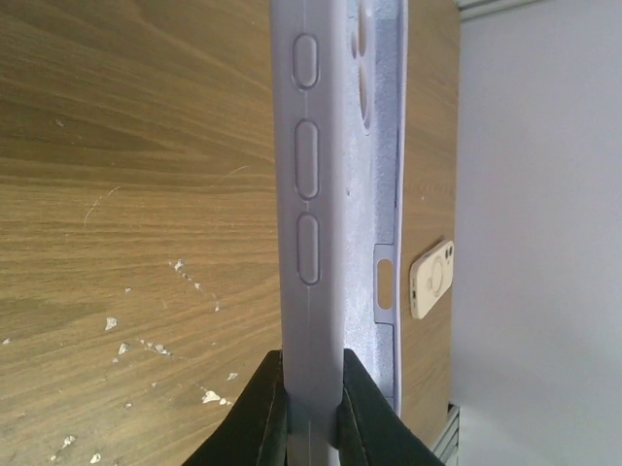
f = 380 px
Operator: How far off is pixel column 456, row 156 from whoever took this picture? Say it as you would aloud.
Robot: sixty-three centimetres
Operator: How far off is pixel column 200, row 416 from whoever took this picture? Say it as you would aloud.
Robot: twenty-three centimetres
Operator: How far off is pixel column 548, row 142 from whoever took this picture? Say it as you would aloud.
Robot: sixty-one centimetres
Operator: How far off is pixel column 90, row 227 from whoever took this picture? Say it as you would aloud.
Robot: seventeen centimetres
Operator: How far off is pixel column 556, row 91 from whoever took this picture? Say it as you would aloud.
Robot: sixty centimetres
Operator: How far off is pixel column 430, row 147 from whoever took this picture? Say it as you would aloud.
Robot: fifty-three centimetres
